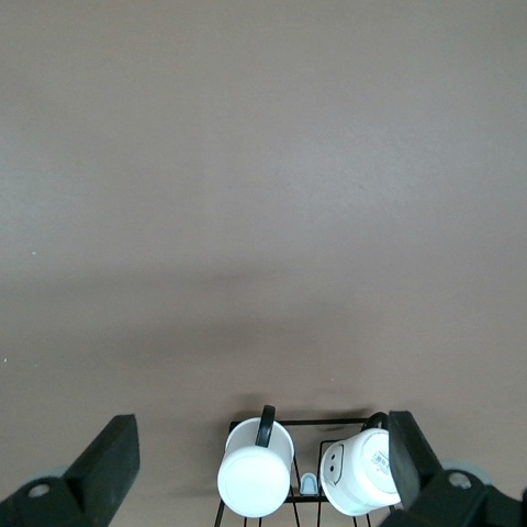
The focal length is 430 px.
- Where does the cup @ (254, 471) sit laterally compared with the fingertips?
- left 0.032 m
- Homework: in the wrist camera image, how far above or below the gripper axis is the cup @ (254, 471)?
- down 0.225 m
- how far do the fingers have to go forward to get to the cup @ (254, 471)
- 0.317 m
